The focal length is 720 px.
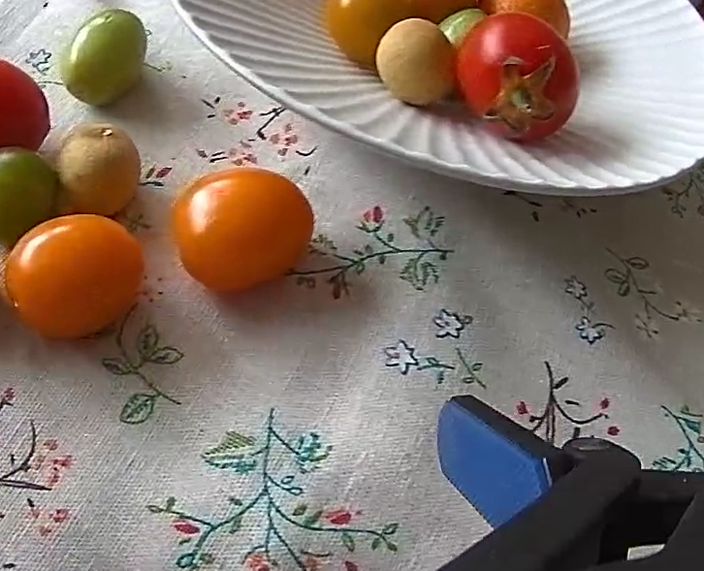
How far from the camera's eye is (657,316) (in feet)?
0.731

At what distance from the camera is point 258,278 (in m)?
0.183

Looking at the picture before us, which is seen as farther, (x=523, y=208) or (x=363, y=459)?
(x=523, y=208)

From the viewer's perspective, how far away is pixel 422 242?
0.211 metres

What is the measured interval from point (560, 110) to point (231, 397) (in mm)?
120

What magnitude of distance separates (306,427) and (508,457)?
76 millimetres

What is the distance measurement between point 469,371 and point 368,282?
3.7 cm

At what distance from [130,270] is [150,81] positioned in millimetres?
95

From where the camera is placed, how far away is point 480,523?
0.561 ft

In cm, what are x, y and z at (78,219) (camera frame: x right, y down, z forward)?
(-6.6, -1.6, 16.5)

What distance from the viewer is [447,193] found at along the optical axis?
0.224m

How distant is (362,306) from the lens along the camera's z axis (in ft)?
0.645

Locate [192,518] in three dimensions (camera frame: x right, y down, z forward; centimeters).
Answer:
(-3.5, 5.3, 15.6)

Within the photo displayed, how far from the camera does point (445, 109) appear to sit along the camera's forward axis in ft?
0.745

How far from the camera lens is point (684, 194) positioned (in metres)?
0.261

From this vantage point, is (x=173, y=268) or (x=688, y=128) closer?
(x=173, y=268)

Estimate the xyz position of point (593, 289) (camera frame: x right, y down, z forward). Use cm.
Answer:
(7.7, 0.2, 22.0)

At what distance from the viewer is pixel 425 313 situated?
19.9 centimetres

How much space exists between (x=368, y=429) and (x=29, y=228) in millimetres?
103

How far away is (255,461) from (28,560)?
58 millimetres

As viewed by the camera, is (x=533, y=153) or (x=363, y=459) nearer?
(x=363, y=459)

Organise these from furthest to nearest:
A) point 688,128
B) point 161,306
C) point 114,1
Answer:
point 114,1
point 688,128
point 161,306

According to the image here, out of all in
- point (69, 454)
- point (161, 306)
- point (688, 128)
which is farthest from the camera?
point (688, 128)
